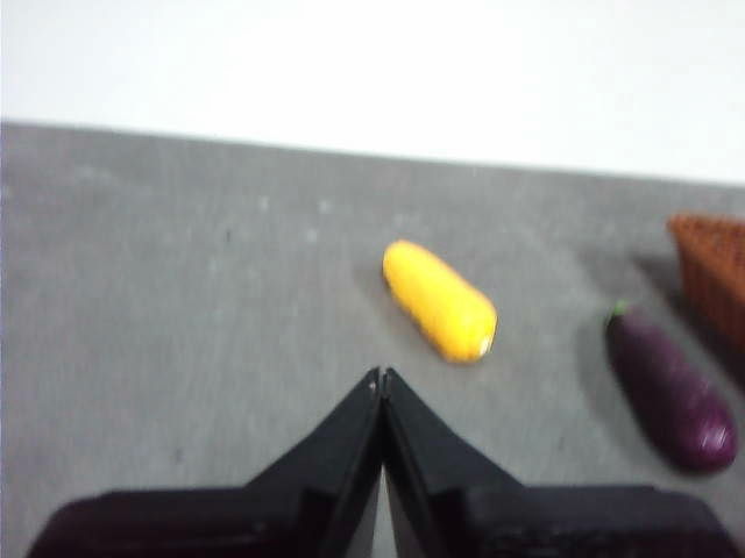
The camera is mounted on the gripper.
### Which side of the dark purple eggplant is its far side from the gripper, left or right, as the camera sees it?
right

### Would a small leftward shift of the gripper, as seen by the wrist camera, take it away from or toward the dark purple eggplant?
away from

